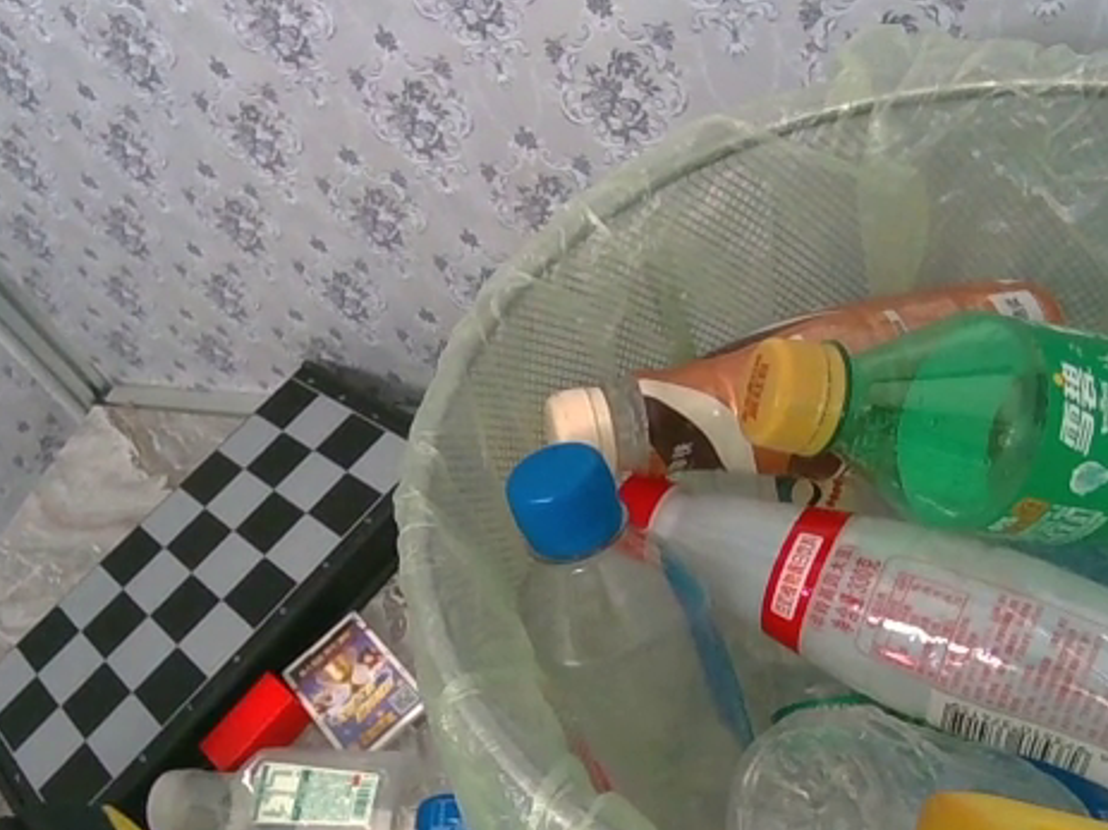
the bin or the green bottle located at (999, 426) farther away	the bin
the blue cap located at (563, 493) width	29 mm
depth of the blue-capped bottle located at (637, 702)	274 mm
